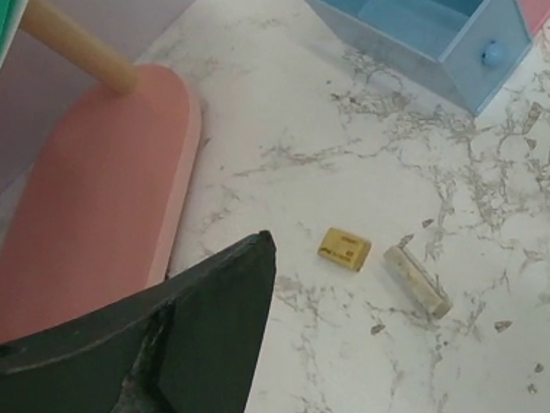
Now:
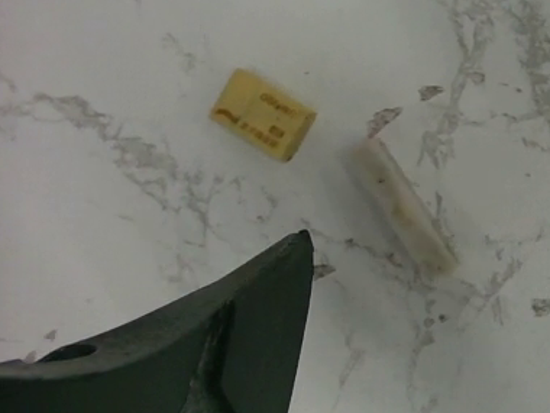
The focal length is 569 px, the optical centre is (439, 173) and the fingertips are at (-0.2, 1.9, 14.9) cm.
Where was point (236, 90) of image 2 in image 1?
[329, 237]
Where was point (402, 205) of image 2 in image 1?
[411, 274]
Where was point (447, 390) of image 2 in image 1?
[453, 388]
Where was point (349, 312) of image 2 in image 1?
[394, 350]
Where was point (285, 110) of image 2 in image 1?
[353, 242]
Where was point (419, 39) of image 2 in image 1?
[419, 198]
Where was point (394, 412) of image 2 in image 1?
[423, 407]
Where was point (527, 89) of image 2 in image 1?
[476, 210]
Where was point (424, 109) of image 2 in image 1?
[425, 231]
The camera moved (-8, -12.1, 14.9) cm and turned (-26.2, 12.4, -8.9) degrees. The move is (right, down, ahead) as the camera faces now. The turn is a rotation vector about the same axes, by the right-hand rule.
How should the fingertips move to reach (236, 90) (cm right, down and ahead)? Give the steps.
In image 1: (329, 237)
Lens distortion: small
Corrected for the turn = (329, 237) rotated by (26.2, -12.4, 8.9) degrees = (192, -69)
Disparity in y = -69 − 90 = -159 px
Pixels from centre = -69 − 173 = -242 px
Depth = (focal length × move down − pixels from centre × move ahead) / disparity = (569 × (-12.1) − (-242) × 14.9) / (-159) = (-6884.9 − (-3605.8)) / (-159) = -3279.1 / (-159) = 20.6 cm
Right of the camera = (x − centre x) × depth / focal length = (236 − 439) × 20.6 / 569 = -7.3 cm
Down from the camera = (y − centre y) × depth / focal length = (90 − 173) × 20.6 / 569 = -3.0 cm
From the fingertips = (right, down, depth) − fingertips = (-7.3, -3.0, 20.6) − (-0.2, 1.9, 14.9) = (-7.1, -4.9, 5.7) cm
Between the fingers? no
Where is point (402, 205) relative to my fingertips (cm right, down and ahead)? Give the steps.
In image 1: (411, 274)
Lens distortion: small
Corrected for the turn = (411, 274) rotated by (26.2, -12.4, 8.9) degrees = (285, -9)
Disparity in y = -9 − 205 = -214 px
Pixels from centre = -9 − 173 = -182 px
Depth = (focal length × move down − pixels from centre × move ahead) / disparity = (569 × (-12.1) − (-182) × 14.9) / (-214) = (-6884.9 − (-2711.8)) / (-214) = -4173.1 / (-214) = 19.5 cm
Right of the camera = (x − centre x) × depth / focal length = (402 − 439) × 19.5 / 569 = -1.3 cm
Down from the camera = (y − centre y) × depth / focal length = (205 − 173) × 19.5 / 569 = 1.1 cm
From the fingertips = (right, down, depth) − fingertips = (-1.3, 1.1, 19.5) − (-0.2, 1.9, 14.9) = (-1.1, -0.8, 4.6) cm
Between the fingers? no
